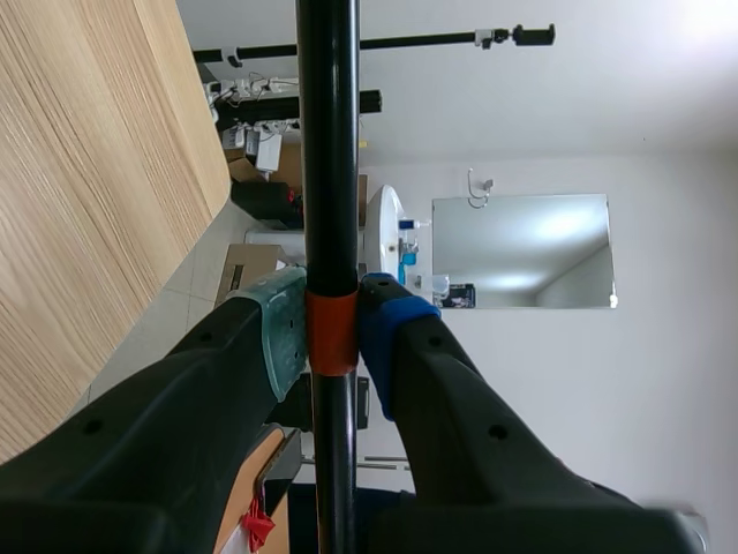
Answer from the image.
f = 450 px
Need the farther of the rod at (329, 173) and pixel (650, 172) from the camera.
Comparing how far the rod at (329, 173) and pixel (650, 172) are from the camera, the farther is pixel (650, 172).

If I'm looking through this camera, how far away is pixel (505, 259)? Use feet.
Pixel (505, 259) lies at roughly 8.3 feet from the camera.

If I'm looking through this camera, how far away is pixel (281, 449)? Use feet.
Pixel (281, 449) is at a depth of 2.3 feet.

Give me the depth of pixel (588, 396). Use feet.
In this image, the depth of pixel (588, 396) is roughly 7.7 feet.

Along the viewing direction, how far away is pixel (520, 81)? Use feet.
The camera is separated from pixel (520, 81) by 6.1 feet.

Given pixel (686, 327) and pixel (232, 84), return the one farther from the camera.
Of the pair pixel (686, 327) and pixel (232, 84), the one farther out is pixel (686, 327).

